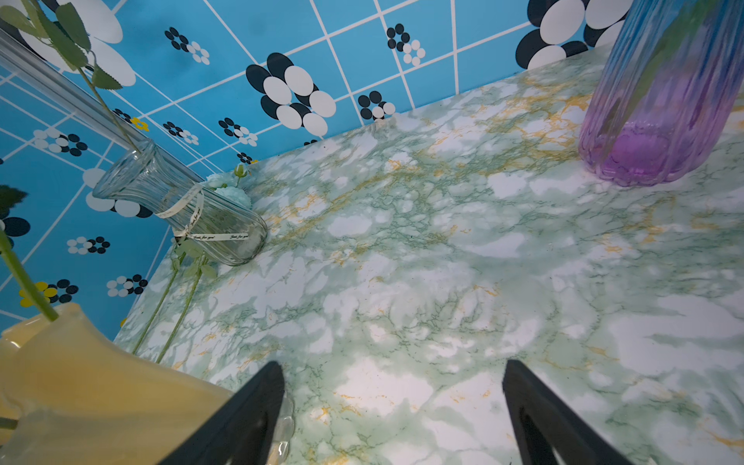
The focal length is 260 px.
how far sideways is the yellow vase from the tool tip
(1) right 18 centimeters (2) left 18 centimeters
2
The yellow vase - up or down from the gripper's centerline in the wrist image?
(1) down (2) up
1
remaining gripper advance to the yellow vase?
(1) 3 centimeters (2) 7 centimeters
1
